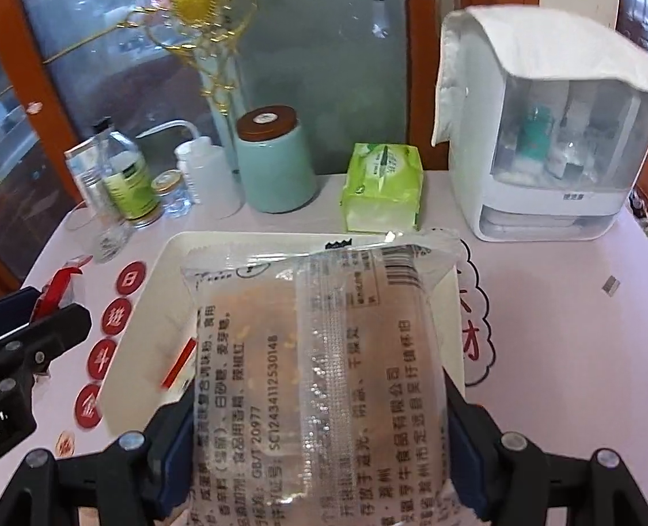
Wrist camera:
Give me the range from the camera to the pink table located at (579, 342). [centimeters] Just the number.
33.1
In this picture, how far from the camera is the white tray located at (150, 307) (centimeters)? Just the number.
34.5
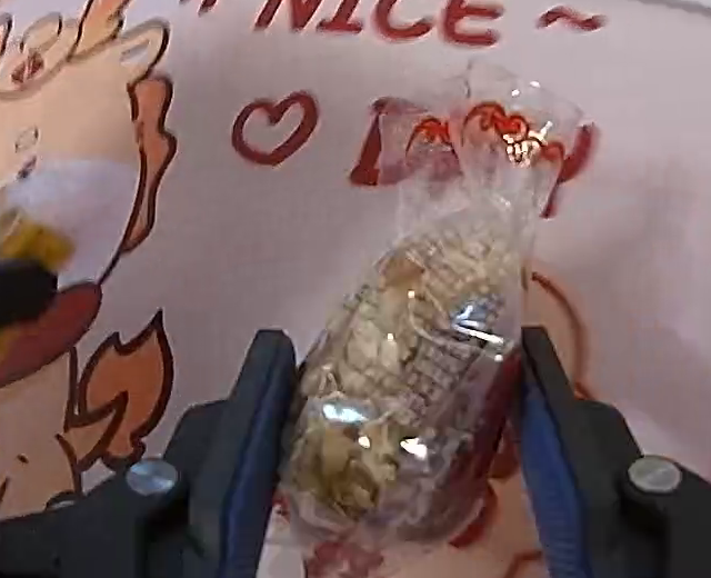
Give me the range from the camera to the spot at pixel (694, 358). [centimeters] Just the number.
15.6
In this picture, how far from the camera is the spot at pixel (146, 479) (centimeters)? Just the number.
8.3
